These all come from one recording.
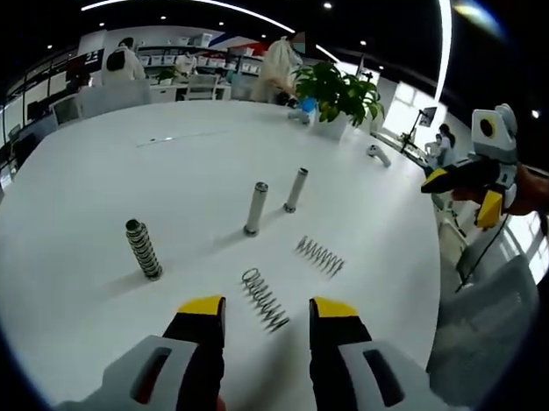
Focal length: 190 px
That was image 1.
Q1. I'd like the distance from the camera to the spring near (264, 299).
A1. 13.6 cm

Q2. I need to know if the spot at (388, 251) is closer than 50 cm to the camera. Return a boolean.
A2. True

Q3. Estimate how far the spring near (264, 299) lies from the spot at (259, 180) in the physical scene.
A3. 18.8 cm

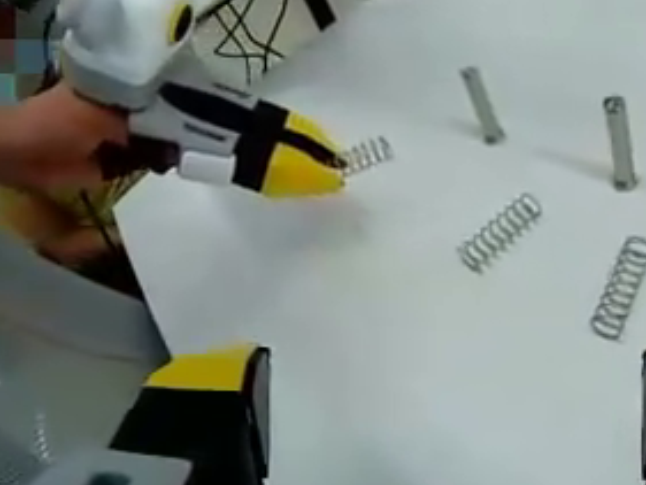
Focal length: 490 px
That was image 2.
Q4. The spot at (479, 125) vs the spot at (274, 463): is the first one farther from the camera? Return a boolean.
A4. True

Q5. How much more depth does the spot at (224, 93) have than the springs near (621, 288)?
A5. 9.7 cm

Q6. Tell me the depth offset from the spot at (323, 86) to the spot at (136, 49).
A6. -28.7 cm

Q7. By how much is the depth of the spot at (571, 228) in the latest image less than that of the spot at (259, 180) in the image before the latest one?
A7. 4.5 cm

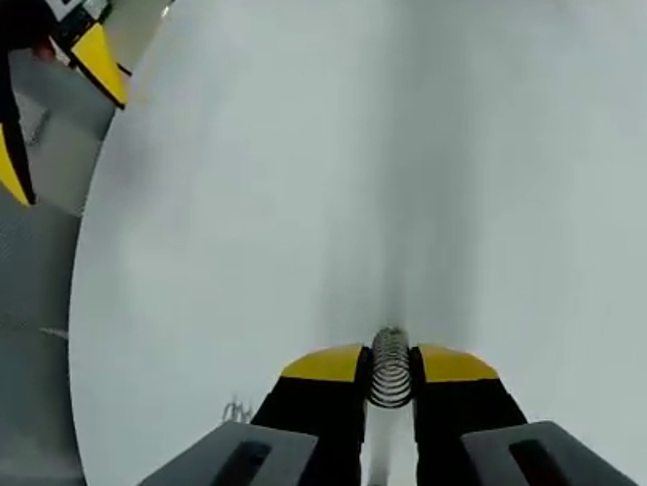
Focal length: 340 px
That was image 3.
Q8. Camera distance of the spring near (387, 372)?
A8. 10.9 cm

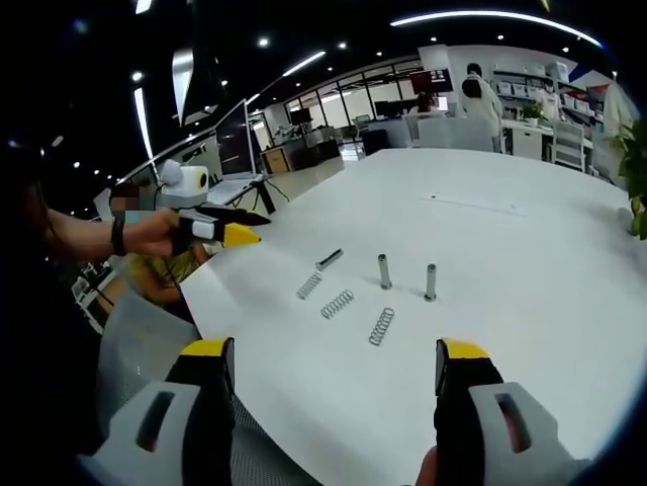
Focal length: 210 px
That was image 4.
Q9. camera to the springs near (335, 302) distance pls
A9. 31.8 cm

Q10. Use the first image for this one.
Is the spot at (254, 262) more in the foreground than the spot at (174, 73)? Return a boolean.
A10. True

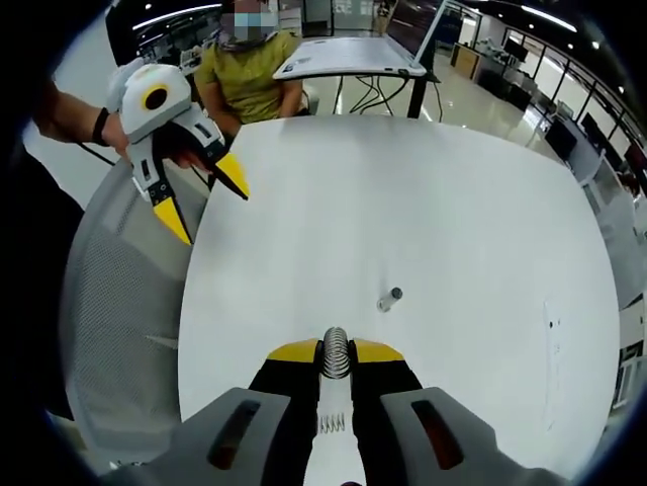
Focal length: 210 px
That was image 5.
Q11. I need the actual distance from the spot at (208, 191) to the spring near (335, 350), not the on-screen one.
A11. 37.2 cm

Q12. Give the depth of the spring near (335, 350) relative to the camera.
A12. 11.1 cm

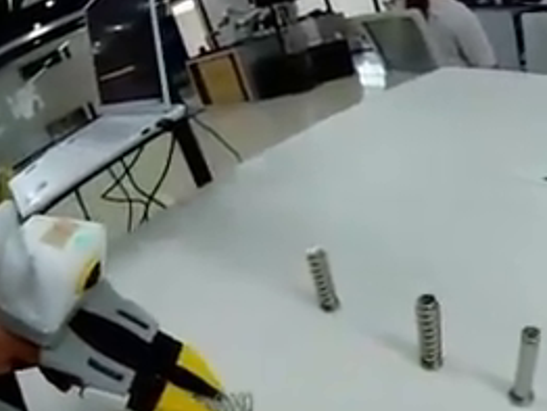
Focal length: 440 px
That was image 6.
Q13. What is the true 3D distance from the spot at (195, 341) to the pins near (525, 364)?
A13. 27.4 cm

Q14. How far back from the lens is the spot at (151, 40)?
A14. 57.3 cm

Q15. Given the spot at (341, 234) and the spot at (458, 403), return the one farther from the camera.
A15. The spot at (341, 234)

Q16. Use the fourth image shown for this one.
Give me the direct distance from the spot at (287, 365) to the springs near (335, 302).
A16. 11.9 cm

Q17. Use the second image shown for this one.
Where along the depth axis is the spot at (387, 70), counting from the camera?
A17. 46.8 cm

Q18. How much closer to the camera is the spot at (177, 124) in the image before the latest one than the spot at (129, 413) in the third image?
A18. 5.8 cm

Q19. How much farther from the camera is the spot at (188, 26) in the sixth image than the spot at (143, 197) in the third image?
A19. 559.3 cm

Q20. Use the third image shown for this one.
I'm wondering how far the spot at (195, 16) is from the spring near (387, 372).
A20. 36.4 cm

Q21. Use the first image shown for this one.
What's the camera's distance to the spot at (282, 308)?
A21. 13.3 cm

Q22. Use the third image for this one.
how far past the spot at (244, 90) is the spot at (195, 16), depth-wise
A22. 3.9 cm

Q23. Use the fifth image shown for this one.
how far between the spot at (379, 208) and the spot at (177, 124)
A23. 27.7 cm

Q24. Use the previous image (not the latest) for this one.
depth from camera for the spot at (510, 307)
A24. 22.4 cm

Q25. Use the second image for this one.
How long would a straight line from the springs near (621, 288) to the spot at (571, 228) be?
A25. 5.0 cm

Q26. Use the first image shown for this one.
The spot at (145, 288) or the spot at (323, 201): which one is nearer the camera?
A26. The spot at (145, 288)

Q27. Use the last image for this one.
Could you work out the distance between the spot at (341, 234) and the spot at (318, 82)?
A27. 494.9 cm

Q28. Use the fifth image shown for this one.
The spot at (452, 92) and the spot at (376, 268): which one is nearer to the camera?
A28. The spot at (376, 268)

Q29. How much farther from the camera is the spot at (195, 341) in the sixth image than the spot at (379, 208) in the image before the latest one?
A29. 8.1 cm

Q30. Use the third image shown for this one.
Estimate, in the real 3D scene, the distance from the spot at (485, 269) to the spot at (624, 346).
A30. 12.2 cm

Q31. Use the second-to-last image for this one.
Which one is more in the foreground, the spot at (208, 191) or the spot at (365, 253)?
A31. The spot at (365, 253)

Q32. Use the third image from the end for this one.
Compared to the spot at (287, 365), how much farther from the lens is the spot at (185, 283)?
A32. 25.4 cm

